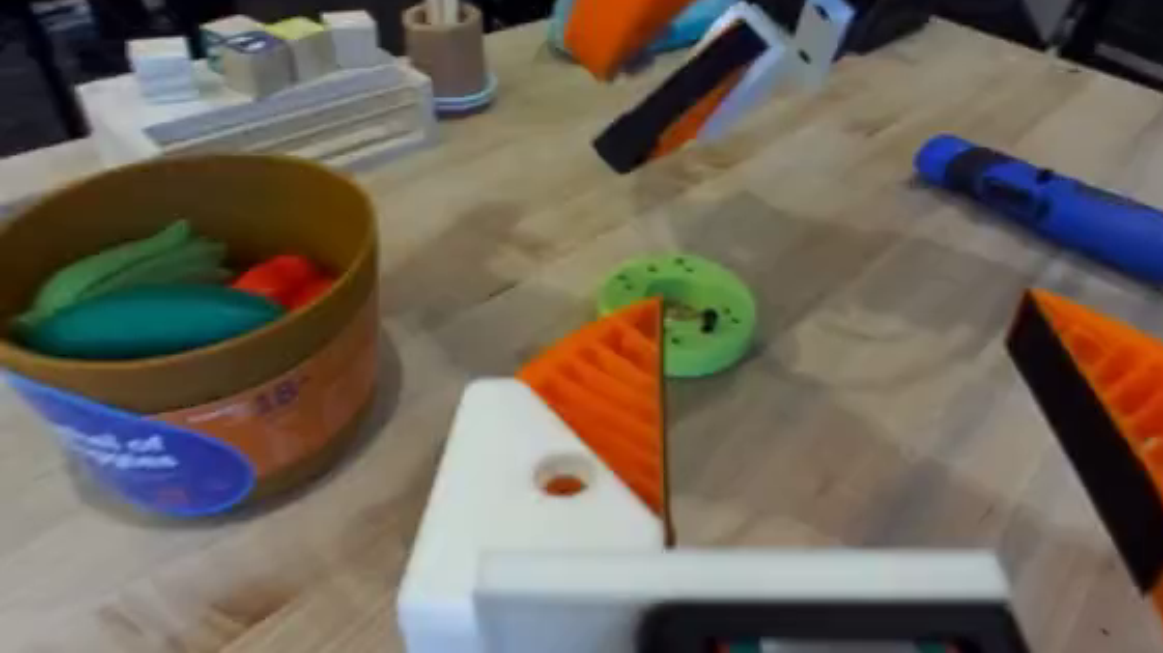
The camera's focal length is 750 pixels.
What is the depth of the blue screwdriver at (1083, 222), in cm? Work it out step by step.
Actual size ~ 4.2 cm
Endpoints: (1074, 247), (1097, 189)
Size in pixels = sqrt((1097 - 1074)**2 + (247 - 189)**2) = 62 px
Distance from the camera = focal length * actual size / size in pixels = 750 * 4.2 / 62 = 50.8 cm
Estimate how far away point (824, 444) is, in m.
0.373
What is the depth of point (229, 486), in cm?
29.1
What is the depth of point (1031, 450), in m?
0.384
